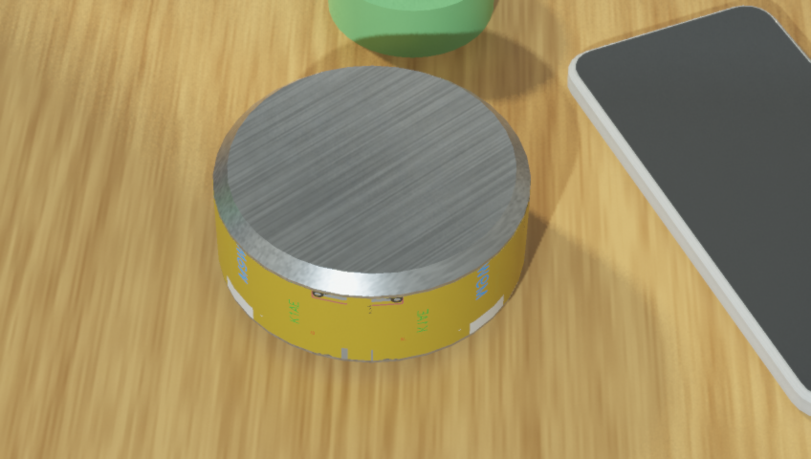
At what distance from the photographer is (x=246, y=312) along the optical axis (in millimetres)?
538

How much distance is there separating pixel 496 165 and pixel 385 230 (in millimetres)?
38

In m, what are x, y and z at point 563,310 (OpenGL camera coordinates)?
(0.043, -0.022, -0.546)

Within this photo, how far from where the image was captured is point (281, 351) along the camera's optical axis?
1.756 ft

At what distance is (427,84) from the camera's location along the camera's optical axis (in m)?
0.55

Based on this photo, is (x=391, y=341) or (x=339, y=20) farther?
(x=339, y=20)

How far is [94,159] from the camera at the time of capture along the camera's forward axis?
0.58 m

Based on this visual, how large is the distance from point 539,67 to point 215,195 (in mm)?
128

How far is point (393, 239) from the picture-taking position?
516 mm

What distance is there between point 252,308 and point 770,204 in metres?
0.15

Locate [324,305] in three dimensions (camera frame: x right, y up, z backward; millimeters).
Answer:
(-21, -19, -513)

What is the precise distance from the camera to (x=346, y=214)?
0.52 metres

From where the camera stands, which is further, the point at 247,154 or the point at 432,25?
the point at 432,25

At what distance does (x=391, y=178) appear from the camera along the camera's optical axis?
53.0cm

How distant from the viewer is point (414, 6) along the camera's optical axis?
0.60 m

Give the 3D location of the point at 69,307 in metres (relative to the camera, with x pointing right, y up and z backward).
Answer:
(-0.091, -0.021, -0.544)

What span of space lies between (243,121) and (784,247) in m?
0.15

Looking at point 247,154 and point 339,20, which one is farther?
point 339,20

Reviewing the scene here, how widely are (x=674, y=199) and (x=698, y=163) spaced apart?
0.053 ft

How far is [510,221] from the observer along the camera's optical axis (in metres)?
0.52

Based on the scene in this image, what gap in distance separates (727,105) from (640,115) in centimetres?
2.6
